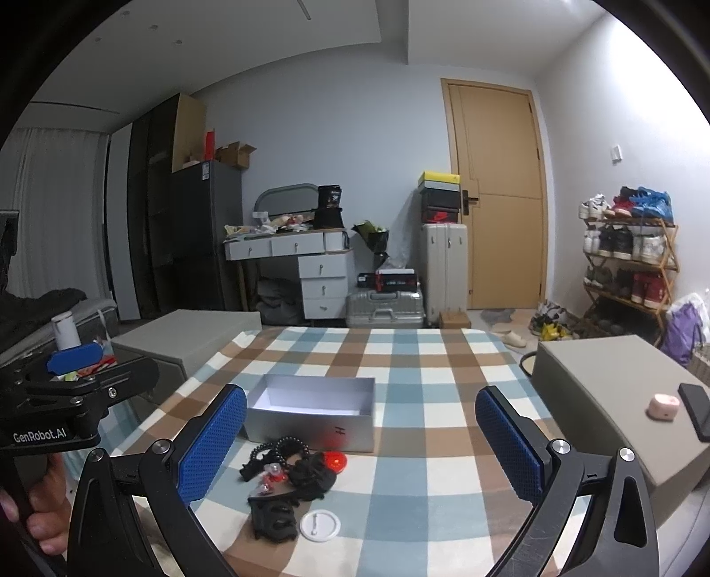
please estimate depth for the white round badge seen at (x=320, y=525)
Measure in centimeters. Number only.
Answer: 21.4
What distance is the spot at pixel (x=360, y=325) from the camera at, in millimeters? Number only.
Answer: 1694
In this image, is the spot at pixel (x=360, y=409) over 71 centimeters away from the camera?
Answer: no
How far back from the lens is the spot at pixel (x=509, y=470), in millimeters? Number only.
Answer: 71
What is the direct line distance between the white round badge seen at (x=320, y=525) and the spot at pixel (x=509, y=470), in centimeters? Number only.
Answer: 24.1
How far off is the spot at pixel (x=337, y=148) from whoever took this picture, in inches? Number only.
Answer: 80.6
